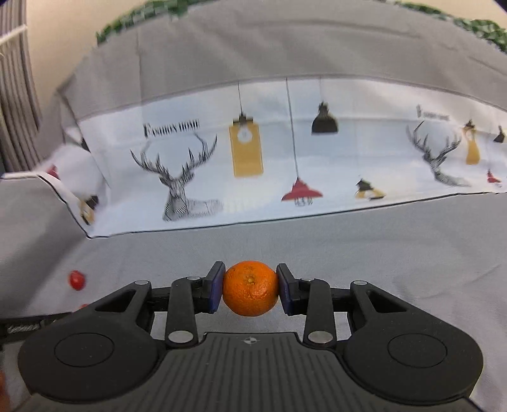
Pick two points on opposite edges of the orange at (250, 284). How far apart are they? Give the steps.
Physical size ≈ 3.1 cm
Opposite edges: (250, 260), (250, 316)
Apparent size = 316 − 260 = 56 px
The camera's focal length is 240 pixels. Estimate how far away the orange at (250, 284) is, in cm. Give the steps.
Distance = focal length × physical size ÷ apparent size = 240 × 3.1 ÷ 56 = 13.3 cm
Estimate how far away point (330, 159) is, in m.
0.471
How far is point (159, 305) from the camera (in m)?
0.086
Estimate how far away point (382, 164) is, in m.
0.463
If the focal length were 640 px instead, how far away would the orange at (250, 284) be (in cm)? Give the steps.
Distance = focal length × physical size ÷ apparent size = 640 × 3.1 ÷ 56 = 35.4 cm
